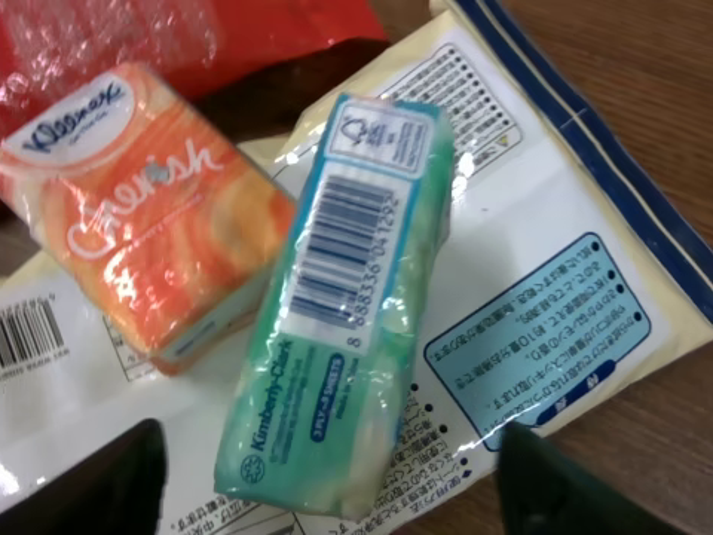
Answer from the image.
Tell me the actual length of the orange pack seen at (155, 213). (Unit: mm) Reply in plain English. -> 77mm end to end.
Let me check the distance from the teal Kleenex tissue pack seen at (311, 431) to the orange pack seen at (155, 213). (Unit: mm) Reply in plain English. -> That's roughly 67mm.
Is the teal Kleenex tissue pack seen at (311, 431) or the orange pack seen at (155, 213) the nearer one? Reply in plain English. -> The teal Kleenex tissue pack is nearer the lens.
Planning a pinch grasp on the orange pack seen at (155, 213): how wide is it (mm)? Reply in plain English. -> Approximately 50mm.
